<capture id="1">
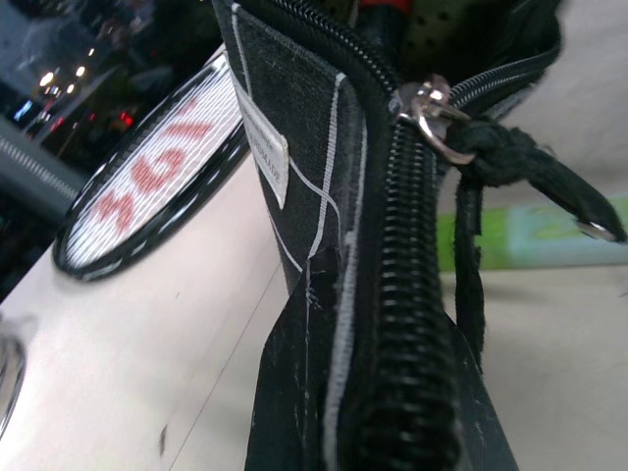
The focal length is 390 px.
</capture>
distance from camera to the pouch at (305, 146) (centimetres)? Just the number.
10.0
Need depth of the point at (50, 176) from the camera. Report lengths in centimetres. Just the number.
58.5
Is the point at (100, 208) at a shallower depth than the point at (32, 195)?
yes
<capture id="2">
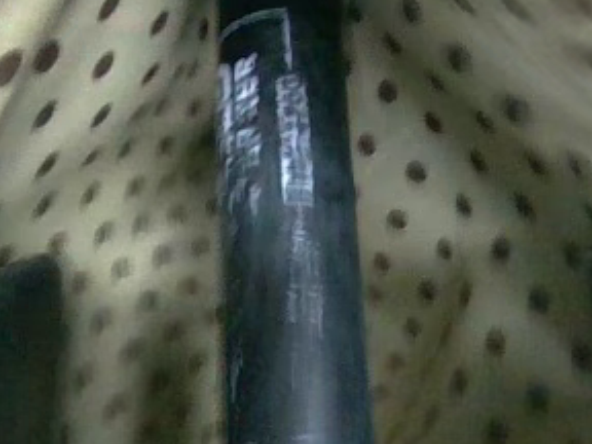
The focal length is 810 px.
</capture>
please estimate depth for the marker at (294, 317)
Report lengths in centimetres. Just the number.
9.9
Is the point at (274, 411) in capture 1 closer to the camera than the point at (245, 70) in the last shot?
yes
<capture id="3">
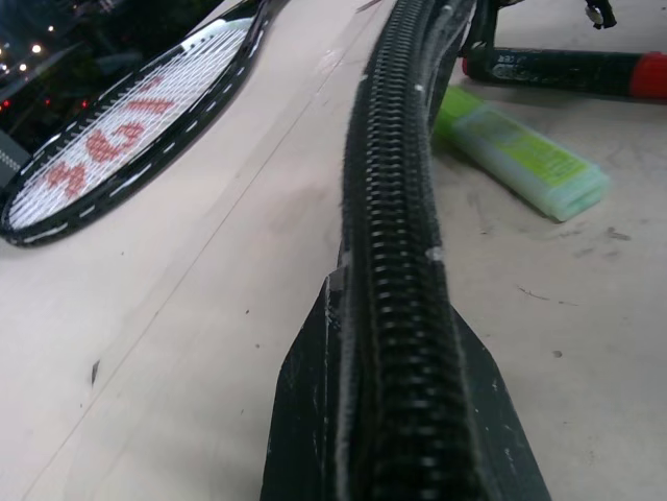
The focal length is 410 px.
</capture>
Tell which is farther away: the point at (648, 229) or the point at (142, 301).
point at (142, 301)
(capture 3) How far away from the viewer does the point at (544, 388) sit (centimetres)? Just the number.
12.3
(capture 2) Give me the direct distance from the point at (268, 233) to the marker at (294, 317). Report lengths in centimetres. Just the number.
1.1
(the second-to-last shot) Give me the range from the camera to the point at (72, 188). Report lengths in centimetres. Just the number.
10.7
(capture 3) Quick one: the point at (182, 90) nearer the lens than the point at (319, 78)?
no
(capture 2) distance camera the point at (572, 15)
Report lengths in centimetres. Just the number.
7.1
